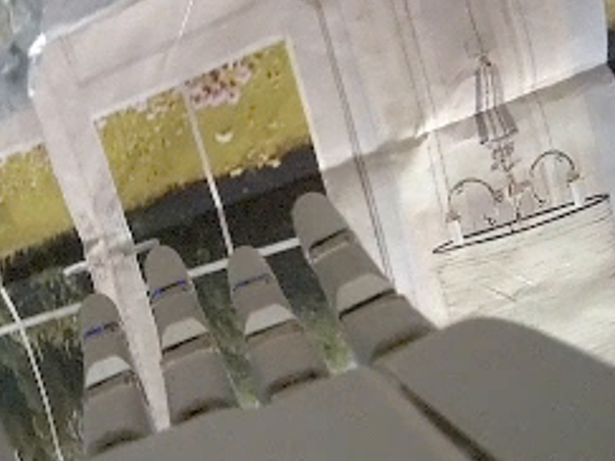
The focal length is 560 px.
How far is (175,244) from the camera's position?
421 mm

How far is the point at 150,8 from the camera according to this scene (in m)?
0.392

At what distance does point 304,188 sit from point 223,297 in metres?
0.093

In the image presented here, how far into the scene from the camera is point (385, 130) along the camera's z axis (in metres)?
0.418

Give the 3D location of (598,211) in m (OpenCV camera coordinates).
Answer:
(0.180, -0.009, 0.453)

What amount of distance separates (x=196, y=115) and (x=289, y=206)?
9.0 cm

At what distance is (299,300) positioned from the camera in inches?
16.69

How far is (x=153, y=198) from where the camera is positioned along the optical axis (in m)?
0.417

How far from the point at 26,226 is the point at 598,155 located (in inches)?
15.87

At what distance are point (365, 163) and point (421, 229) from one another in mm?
57

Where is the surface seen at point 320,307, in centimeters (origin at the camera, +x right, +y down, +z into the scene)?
(0.6, 5.2, 42.6)

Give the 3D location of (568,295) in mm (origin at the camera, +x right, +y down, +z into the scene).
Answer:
(166, 43, 454)

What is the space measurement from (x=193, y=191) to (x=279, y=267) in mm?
81

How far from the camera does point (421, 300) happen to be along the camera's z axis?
17.16 inches

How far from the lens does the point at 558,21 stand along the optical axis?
1.420ft

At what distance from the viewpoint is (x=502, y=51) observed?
0.426 metres

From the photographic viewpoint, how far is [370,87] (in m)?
0.414

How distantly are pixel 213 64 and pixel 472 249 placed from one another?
0.212 m
